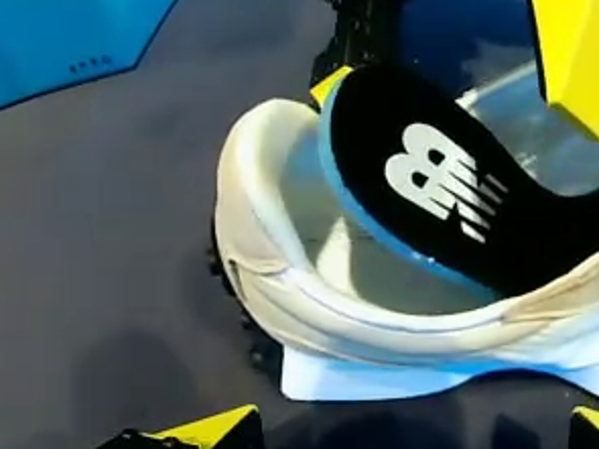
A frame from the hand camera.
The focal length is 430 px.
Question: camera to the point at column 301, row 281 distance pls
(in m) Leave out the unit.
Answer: 0.111

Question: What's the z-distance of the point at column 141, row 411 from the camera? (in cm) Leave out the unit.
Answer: 19.5

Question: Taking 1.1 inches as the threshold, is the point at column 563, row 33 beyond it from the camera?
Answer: yep

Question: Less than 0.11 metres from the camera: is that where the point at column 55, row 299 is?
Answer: nope

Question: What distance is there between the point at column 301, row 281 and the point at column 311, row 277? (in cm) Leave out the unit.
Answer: 0.3

